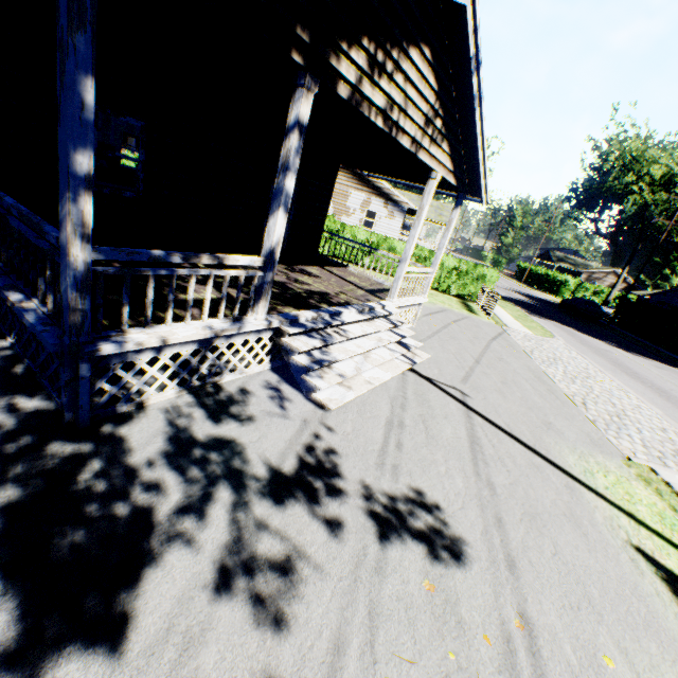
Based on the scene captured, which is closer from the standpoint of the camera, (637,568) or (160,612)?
(160,612)

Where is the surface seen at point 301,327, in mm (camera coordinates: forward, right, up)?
(5992, -665, 197)

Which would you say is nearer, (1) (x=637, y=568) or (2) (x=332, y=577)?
(2) (x=332, y=577)

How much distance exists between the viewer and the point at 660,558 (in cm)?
461

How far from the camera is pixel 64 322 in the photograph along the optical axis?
3.41 m

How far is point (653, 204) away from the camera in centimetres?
7131

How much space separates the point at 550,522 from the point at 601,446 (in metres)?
3.85

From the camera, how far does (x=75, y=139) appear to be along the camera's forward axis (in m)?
2.81

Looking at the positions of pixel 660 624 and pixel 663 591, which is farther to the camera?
pixel 663 591

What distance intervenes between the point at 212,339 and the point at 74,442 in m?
2.00

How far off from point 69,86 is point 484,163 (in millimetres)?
9071

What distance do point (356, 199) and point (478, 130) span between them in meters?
20.5

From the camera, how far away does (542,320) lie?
22625mm

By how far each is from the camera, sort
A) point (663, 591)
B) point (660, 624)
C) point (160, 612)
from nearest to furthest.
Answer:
point (160, 612), point (660, 624), point (663, 591)

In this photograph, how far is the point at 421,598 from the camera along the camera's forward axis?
320 centimetres

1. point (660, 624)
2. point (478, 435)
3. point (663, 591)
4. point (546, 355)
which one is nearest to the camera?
point (660, 624)

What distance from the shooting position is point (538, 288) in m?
51.8

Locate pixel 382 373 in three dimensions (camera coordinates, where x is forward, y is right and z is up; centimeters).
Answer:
(716, 93, -73)

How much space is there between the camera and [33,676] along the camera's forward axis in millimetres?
2082

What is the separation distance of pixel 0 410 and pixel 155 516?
2326mm

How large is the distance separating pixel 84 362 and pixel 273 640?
3189 millimetres

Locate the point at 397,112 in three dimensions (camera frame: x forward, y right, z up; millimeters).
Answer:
(6055, 1050, 4040)

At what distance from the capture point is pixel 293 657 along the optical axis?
252cm
